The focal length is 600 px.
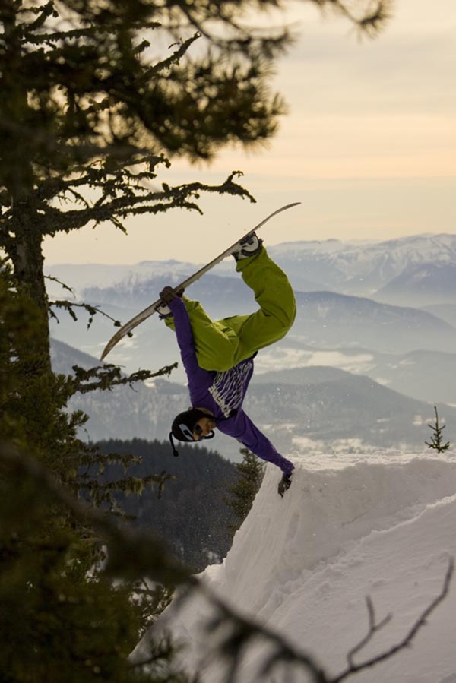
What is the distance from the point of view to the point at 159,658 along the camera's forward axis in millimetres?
3180

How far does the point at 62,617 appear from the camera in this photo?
3035 millimetres

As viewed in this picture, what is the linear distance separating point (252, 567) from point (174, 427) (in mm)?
2761

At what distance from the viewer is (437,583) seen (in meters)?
5.64

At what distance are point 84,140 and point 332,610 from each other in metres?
5.09

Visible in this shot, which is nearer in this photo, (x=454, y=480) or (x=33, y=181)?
(x=33, y=181)

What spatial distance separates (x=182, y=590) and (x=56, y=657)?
1358 mm

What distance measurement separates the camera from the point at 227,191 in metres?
8.72

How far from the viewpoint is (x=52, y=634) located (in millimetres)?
2977

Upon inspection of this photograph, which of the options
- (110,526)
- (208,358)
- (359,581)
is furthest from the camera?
(208,358)

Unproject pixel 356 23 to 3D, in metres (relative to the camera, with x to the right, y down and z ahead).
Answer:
(0.95, -2.34, 4.43)

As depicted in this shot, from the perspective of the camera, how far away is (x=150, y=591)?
9.13 ft

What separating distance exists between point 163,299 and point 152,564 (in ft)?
18.2

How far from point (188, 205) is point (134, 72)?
18.4 feet

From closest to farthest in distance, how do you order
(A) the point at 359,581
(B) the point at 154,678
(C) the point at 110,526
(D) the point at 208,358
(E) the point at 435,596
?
(C) the point at 110,526 < (B) the point at 154,678 < (E) the point at 435,596 < (A) the point at 359,581 < (D) the point at 208,358

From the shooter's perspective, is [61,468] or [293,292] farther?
[293,292]

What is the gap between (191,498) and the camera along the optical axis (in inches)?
3118

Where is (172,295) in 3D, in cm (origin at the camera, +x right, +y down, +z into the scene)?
(-69, -58, 747)

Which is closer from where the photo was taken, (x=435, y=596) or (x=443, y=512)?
(x=435, y=596)

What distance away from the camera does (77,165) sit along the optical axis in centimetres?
363

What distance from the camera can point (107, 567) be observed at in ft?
7.07

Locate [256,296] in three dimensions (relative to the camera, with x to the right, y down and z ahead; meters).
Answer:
(0.38, -0.61, 8.12)

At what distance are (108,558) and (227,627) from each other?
51 cm
